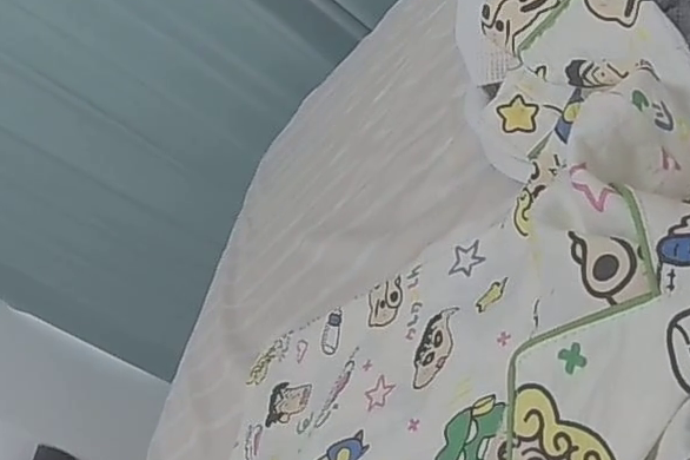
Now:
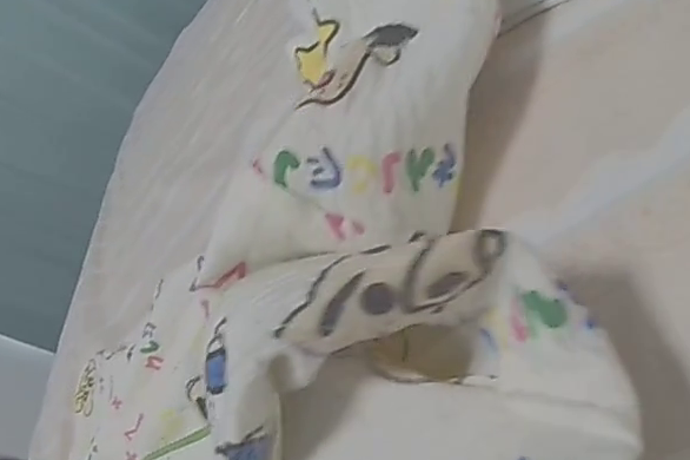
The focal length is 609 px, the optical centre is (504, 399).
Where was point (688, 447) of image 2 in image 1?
out of view
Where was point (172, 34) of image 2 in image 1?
[298, 91]
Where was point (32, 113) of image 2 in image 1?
[160, 151]
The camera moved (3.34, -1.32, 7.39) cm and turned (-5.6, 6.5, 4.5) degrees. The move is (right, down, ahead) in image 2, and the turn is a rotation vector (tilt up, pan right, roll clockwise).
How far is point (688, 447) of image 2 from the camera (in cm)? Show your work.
In image 1: out of view, so can't triangulate
Estimated depth ≈ 11.3 cm
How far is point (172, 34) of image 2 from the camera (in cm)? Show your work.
In image 1: (298, 91)
Lens distortion: too large to triangulate
Estimated depth ≈ 120.2 cm
